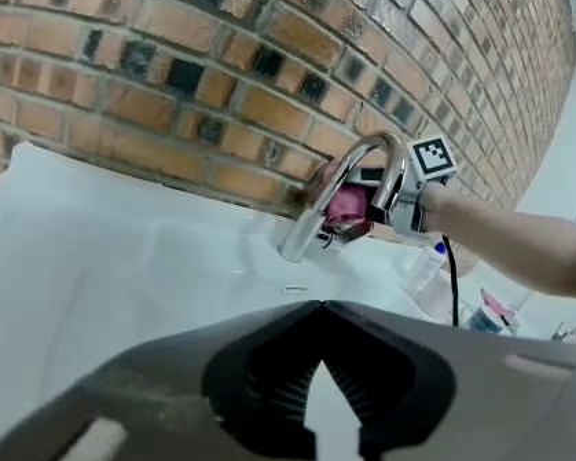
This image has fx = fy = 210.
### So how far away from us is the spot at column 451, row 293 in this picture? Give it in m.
0.385 m.

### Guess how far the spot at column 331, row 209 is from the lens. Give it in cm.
Roughly 33.7 cm from the viewpoint.

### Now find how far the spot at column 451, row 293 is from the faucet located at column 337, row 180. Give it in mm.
Estimated: 377 mm.

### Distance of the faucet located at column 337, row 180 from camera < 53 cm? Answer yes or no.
yes

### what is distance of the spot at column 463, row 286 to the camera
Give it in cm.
Around 75.6 cm.

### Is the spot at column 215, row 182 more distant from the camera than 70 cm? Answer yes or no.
no

